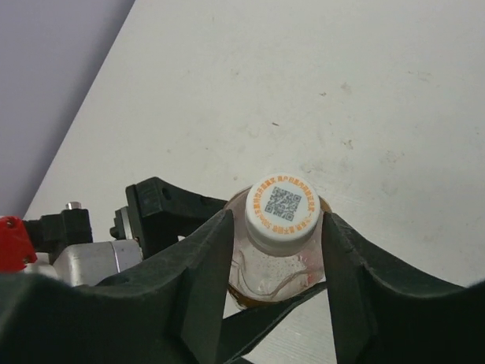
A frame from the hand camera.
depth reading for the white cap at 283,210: 13.3cm
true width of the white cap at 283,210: 2.8cm
